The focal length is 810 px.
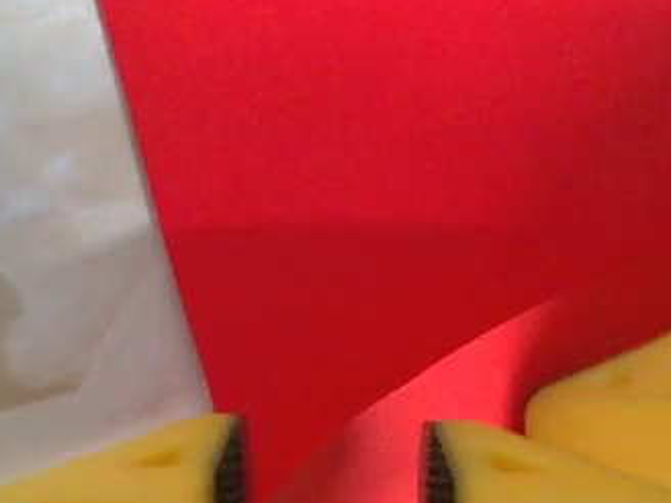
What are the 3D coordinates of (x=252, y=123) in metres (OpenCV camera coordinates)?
(-0.015, -0.023, 0.141)

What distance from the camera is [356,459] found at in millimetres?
143

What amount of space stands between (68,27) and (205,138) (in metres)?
0.029

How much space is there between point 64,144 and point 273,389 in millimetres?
55

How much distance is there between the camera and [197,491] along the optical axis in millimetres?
74

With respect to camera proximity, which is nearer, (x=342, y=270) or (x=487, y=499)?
(x=487, y=499)

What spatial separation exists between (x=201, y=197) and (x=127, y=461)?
6.6cm

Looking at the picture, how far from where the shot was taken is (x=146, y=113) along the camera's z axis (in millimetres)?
136

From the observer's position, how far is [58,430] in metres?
0.130

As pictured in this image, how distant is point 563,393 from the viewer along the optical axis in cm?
11.9

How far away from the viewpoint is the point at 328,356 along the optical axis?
0.469 feet

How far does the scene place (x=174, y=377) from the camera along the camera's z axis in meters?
0.139

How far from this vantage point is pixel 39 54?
128 millimetres

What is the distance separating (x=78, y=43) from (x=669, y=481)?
0.357 ft

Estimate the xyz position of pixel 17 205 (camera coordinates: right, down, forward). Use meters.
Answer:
(-0.050, -0.007, 0.127)

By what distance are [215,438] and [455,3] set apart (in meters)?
0.091

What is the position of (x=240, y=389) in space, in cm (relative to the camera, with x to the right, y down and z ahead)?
(-1.6, 2.4, 14.2)

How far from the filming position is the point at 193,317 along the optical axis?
0.140 meters

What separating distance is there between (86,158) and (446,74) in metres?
0.064

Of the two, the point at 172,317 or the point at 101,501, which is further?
the point at 172,317

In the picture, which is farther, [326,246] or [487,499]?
[326,246]
